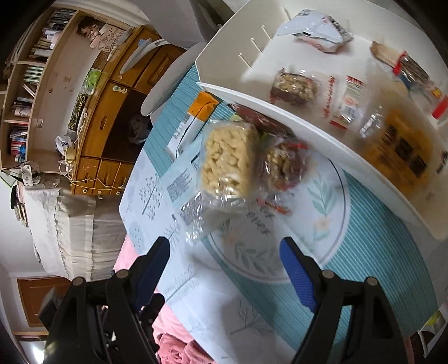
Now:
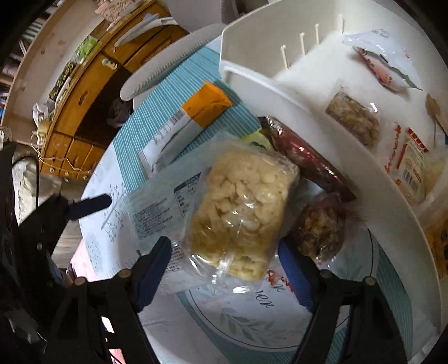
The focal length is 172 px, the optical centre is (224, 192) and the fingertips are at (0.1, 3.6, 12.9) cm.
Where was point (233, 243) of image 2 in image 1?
[225, 175]
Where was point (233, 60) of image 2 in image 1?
[207, 76]
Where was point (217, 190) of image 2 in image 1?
[211, 149]
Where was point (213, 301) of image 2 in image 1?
[228, 240]
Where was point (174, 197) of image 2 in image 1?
[191, 166]
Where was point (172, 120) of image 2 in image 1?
[183, 121]
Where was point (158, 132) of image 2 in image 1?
[175, 131]
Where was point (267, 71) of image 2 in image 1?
[235, 74]
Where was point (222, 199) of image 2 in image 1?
[214, 153]
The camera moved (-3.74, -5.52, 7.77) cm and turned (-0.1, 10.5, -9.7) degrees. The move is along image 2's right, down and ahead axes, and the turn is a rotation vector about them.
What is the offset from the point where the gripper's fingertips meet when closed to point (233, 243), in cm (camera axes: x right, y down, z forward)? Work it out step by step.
Match in image 1: (225, 175)
Lens distortion: small
Without the rotation = (225, 175) rotated by (0.1, -10.5, 9.7) degrees = (196, 172)
Disparity in y = 172 - 243 = -71 px
Pixels from centre = 172 - 192 = -20 px
Depth = (focal length * move down - pixels from centre * move ahead) / disparity = (172 * (-5.52) - (-20) * 7.77) / (-71) = (-949.44 - (-155.4)) / (-71) = -794.04 / (-71) = 11.2 cm
Right of the camera = (x - centre x) * depth / focal length = (233 - 224) * 11.2 / 172 = 0.6 cm
Down from the camera = (y - centre y) * depth / focal length = (243 - 192) * 11.2 / 172 = 3.3 cm
Offset = (right, down, depth) - fingertips = (0.6, 3.3, 11.2) - (0.1, 3.6, 12.9) = (0.5, -0.3, -1.7) cm
Would the fingertips close on that exact spot? yes
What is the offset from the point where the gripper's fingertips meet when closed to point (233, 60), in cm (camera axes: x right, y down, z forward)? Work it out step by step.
Match in image 1: (207, 76)
Lens distortion: noticeable, but triangulation still works here
Without the rotation = (207, 76) rotated by (0.1, -10.5, 9.7) degrees = (195, 69)
Disparity in x = 195 - 233 = -38 px
Pixels from centre = 195 - 224 = -29 px
Depth = (focal length * move right - pixels from centre * move ahead) / disparity = (172 * (-3.74) - (-29) * 7.77) / (-38) = (-643.28 - (-225.33)) / (-38) = -417.95 / (-38) = 11.0 cm
Right of the camera ≈ 0.7 cm
Down from the camera ≈ -10.9 cm
Offset = (right, down, depth) - fingertips = (0.7, -10.9, 11.0) - (0.1, 3.6, 12.9) = (0.6, -14.5, -1.9) cm
Would the fingertips close on that exact spot? no
